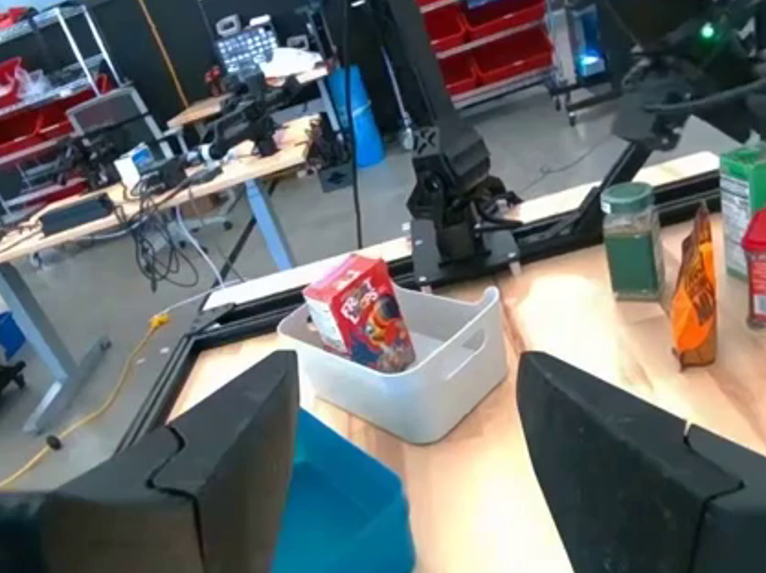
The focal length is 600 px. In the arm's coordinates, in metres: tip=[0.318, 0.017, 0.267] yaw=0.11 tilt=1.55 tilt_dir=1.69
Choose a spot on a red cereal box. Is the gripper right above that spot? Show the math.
Red cereal box: at (349, 298)
Where the gripper would land: below the picture
Error right in the picture: about -0.064 m
Error up in the picture: about 0.391 m
Picture right, in the arm's axes = (cos(yaw), sin(yaw)) = (cos(0.11), sin(0.11)) = (0.994, 0.110)
Picture up, in the arm's axes = (-sin(yaw), cos(yaw)) = (-0.110, 0.994)
Move = error right * picture right + error up * picture up = -0.064 * (0.994, 0.110) + 0.391 * (-0.110, 0.994) = (-0.107, 0.382) m
Target = tip + move = (0.318, 0.017) + (-0.107, 0.382) = (0.211, 0.399) m
Distance to move = sqrt((-0.107)^2 + 0.382^2) = 0.397 m
Lined up (within 0.02 m)? 0.397 >= 0.02, so no
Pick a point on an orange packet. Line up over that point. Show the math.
Orange packet: at (693, 303)
Where the gripper would land: below the picture
Error right in the picture: about 0.192 m
Error up in the picture: about 0.317 m
Picture right, in the arm's axes = (cos(yaw), sin(yaw)) = (cos(0.11), sin(0.11)) = (0.994, 0.110)
Picture up, in the arm's axes = (-sin(yaw), cos(yaw)) = (-0.110, 0.994)
Move = error right * picture right + error up * picture up = 0.192 * (0.994, 0.110) + 0.317 * (-0.110, 0.994) = (0.156, 0.336) m
Target = tip + move = (0.318, 0.017) + (0.156, 0.336) = (0.474, 0.353) m
Distance to move = sqrt(0.156^2 + 0.336^2) = 0.370 m
Already lined up (within 0.02 m)? 0.370 >= 0.02, so no
